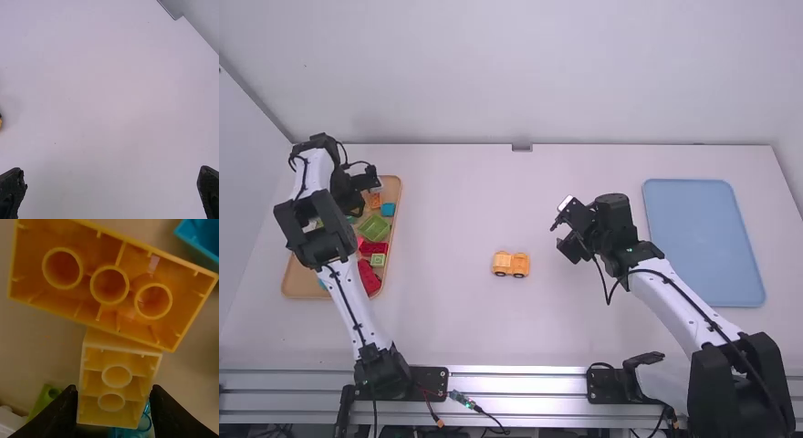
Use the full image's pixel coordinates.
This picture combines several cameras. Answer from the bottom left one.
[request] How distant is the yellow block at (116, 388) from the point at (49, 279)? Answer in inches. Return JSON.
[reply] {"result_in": 2.1}
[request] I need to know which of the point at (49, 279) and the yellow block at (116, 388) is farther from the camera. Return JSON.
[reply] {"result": "yellow block at (116, 388)"}
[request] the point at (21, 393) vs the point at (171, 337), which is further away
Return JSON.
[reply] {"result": "point at (21, 393)"}
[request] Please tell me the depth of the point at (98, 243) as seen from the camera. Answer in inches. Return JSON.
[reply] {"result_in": 2.5}
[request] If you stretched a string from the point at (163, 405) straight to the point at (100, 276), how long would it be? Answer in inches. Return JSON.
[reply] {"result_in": 2.2}
